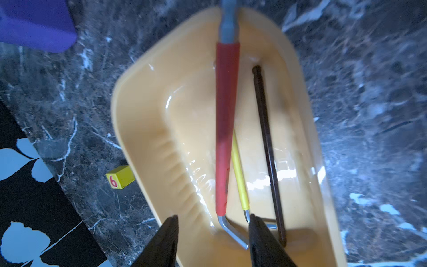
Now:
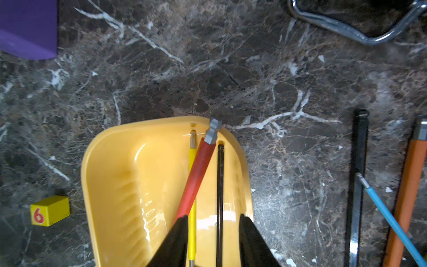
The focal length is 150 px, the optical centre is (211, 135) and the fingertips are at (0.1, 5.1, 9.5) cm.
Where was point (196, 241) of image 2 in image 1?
[248, 192]
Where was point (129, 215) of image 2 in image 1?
[174, 175]
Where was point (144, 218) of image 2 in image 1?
[191, 176]
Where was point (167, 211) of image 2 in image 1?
[212, 168]
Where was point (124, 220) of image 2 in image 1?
[170, 180]
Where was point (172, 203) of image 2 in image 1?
[215, 159]
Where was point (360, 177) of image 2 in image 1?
out of view
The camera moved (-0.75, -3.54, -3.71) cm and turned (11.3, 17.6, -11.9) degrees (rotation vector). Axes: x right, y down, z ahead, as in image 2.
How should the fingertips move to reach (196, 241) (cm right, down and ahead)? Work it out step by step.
Same point in image 1: (248, 192)
Lens distortion: small, but non-square pixels can throw off triangulation
Estimated depth ≈ 21.0 cm
Right of the camera ≈ -2.1 cm
Down from the camera ≈ 13.7 cm
From the fingertips = (right, down, depth) - fingertips = (-2.1, 13.7, 21.0) - (0.1, 5.1, 9.5) = (-2.2, 8.6, 11.5) cm
Is that point where the fingertips would close? no
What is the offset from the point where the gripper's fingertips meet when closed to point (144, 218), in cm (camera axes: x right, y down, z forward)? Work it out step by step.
Same point in image 1: (191, 176)
Lens distortion: small
With the camera's turn undone = (191, 176) rotated by (-11.3, -17.6, 11.9) degrees = (123, 205)
Disparity in x = 123 - 144 = -21 px
Pixels from centre = 123 - 211 = -88 px
Depth = (focal length · move right - pixels from centre · move ahead) / disparity = (150 · (-0.75) - (-88) · (-3.71)) / (-21) = (-112.5 - 326.48) / (-21) = -438.98 / (-21) = 20.9 cm
Right of the camera ≈ -9.3 cm
Down from the camera ≈ 10.8 cm
From the fingertips = (right, down, depth) - fingertips = (-9.3, 10.8, 20.9) - (0.1, 5.1, 9.5) = (-9.4, 5.7, 11.4) cm
Is that point where the fingertips would close? no
